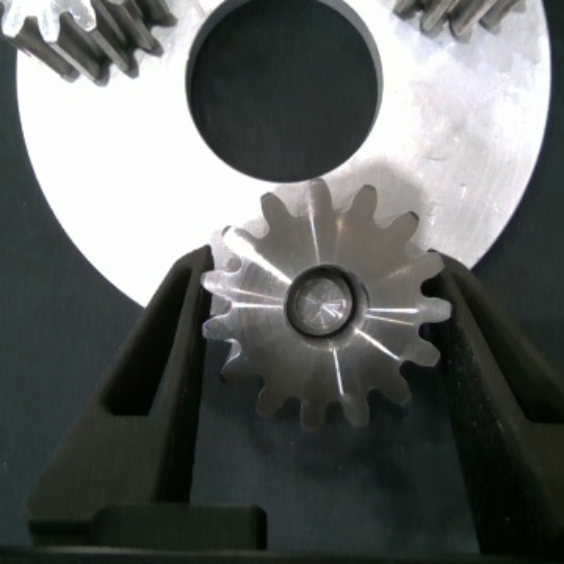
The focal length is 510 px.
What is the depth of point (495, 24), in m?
0.126
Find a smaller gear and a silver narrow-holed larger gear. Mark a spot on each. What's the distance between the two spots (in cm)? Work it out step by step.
Smaller gear: pixel (83, 36), depth ~ 11.0 cm
Silver narrow-holed larger gear: pixel (328, 312), depth ~ 10.1 cm
Difference across the image ~ 7.9 cm
Depth difference = 11.0 - 10.1 = 0.9 cm
Straight-line distance = sqrt(difference across the image**2 + depth difference**2) = sqrt(7.9**2 + 0.9**2) = 8.0 cm
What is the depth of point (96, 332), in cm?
13.9
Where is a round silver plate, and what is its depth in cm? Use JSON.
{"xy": [143, 193], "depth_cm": 13.0}
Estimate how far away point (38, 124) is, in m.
0.129
